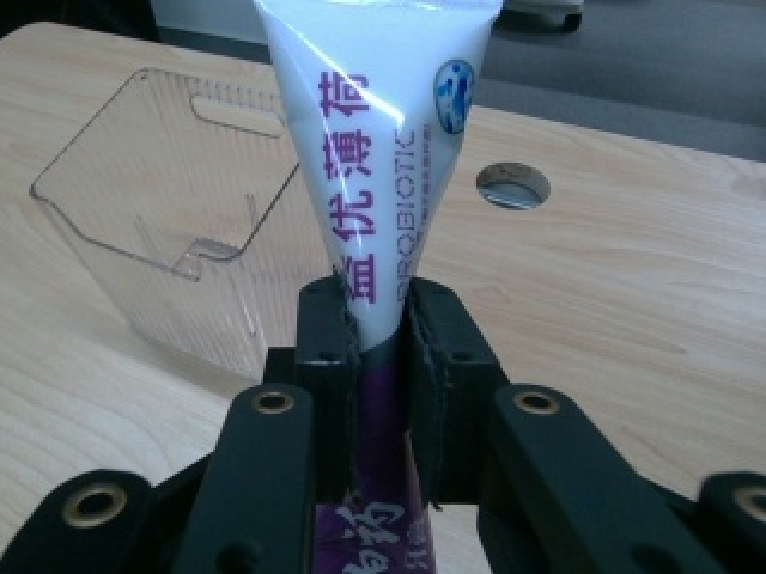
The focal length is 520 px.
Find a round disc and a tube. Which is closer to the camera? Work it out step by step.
Round disc: pixel (513, 185), depth ~ 36.5 cm
Tube: pixel (369, 180), depth ~ 7.8 cm
Depths: 7.8 < 36.5
Answer: tube
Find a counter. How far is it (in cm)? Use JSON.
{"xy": [683, 312], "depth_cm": 29.0}
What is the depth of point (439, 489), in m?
0.079
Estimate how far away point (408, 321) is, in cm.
9.2
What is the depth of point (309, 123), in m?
0.077
